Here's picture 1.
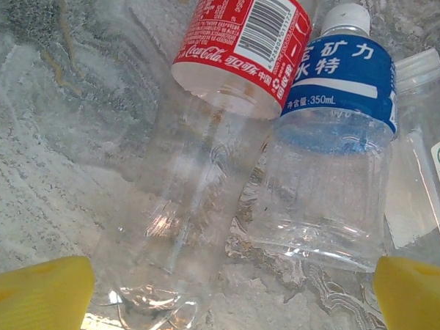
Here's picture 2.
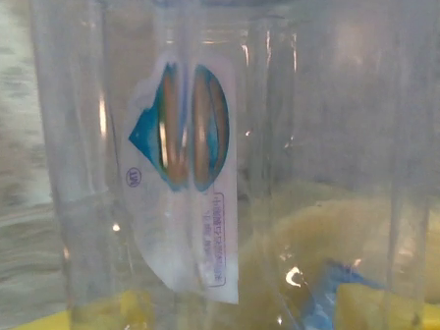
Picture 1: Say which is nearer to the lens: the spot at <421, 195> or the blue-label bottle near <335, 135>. The blue-label bottle near <335, 135>
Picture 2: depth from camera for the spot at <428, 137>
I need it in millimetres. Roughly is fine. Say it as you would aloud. Three hundred sixty-three millimetres
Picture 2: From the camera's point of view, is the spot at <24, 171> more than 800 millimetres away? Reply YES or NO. NO
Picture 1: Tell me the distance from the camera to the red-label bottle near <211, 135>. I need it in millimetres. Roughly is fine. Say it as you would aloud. One hundred eighty-four millimetres
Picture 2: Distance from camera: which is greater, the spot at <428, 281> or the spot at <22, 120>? The spot at <22, 120>
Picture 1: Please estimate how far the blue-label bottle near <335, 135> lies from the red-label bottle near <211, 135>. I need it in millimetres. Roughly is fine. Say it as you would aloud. Seventy-eight millimetres
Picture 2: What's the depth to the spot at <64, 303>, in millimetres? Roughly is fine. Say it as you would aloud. Five hundred thirty millimetres
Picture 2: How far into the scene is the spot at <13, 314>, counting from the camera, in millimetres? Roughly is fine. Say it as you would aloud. Five hundred eighteen millimetres
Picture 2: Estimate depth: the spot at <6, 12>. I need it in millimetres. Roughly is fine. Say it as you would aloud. Four hundred eighty-one millimetres
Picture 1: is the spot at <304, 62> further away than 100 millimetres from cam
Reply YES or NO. YES
